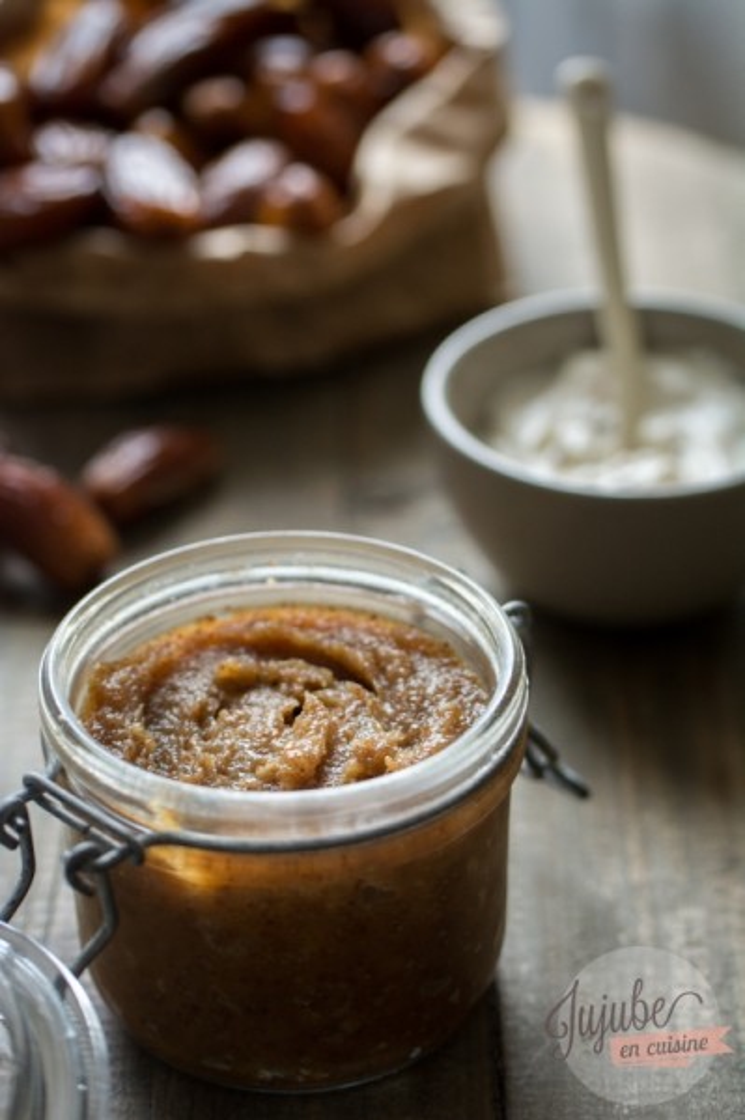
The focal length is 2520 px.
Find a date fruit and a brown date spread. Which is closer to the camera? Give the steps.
Date fruit: at (150, 469), depth ≈ 69.6 cm
Brown date spread: at (284, 699), depth ≈ 50.7 cm
Comparison: 50.7 < 69.6
Answer: brown date spread
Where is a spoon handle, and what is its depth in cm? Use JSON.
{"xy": [604, 223], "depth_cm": 66.5}
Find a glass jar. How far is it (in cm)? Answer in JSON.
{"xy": [303, 865], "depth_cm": 46.1}
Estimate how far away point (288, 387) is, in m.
0.777
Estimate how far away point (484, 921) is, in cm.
49.7
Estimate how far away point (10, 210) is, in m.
0.726
